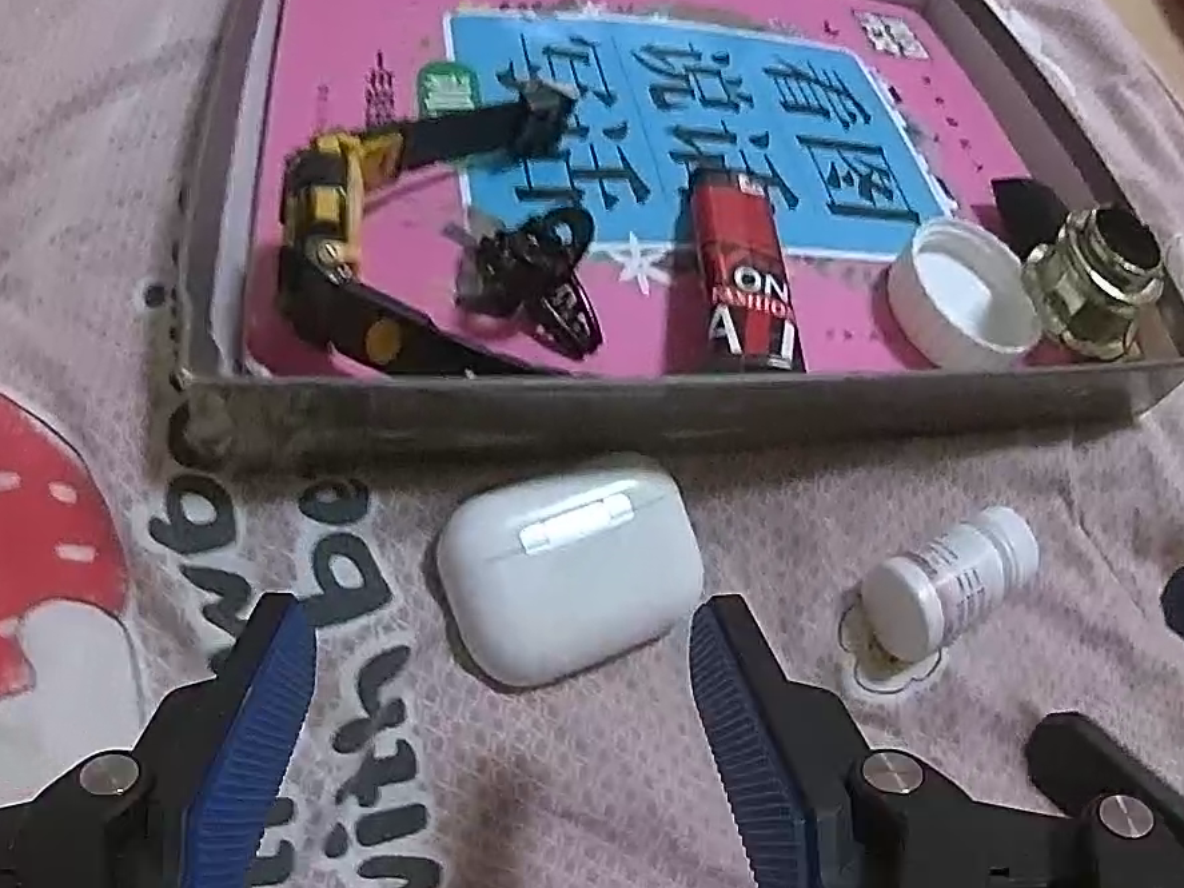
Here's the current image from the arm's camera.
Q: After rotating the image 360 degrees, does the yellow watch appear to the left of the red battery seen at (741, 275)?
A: Yes
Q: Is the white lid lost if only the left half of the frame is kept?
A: Yes
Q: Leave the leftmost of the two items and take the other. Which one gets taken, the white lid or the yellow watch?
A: The white lid
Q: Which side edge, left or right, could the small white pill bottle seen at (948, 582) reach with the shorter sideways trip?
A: Right
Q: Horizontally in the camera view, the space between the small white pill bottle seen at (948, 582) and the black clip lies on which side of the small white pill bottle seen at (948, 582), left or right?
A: Left
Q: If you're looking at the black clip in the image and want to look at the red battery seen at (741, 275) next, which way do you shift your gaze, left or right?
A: Right
